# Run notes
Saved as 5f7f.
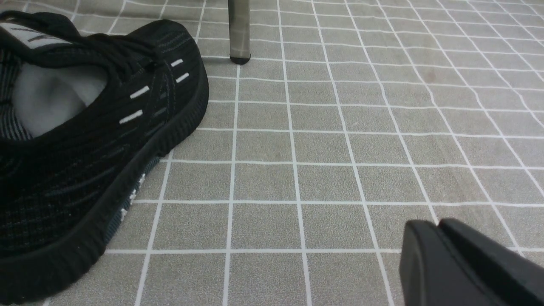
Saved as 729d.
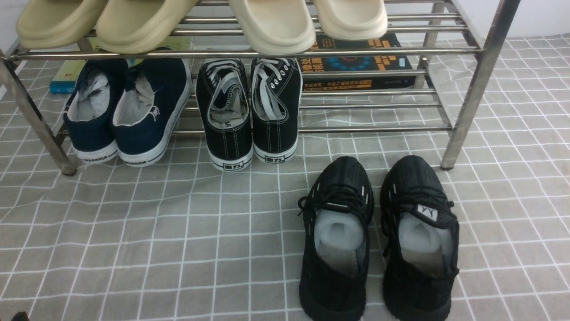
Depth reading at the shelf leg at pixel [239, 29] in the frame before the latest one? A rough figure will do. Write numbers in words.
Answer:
thirty-eight centimetres
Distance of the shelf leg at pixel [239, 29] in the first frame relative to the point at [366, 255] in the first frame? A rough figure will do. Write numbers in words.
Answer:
twenty-five centimetres
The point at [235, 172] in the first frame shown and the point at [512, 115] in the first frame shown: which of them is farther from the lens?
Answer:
the point at [512, 115] in the first frame shown
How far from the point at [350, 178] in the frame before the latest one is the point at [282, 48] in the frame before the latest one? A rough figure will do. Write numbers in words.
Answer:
twenty centimetres
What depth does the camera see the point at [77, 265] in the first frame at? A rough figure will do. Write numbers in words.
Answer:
twenty-one centimetres
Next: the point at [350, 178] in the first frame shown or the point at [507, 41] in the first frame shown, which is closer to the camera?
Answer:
the point at [350, 178] in the first frame shown
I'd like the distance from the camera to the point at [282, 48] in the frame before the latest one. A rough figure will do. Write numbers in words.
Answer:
forty-two centimetres
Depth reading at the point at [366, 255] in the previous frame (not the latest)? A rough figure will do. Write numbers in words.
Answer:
twenty-three centimetres
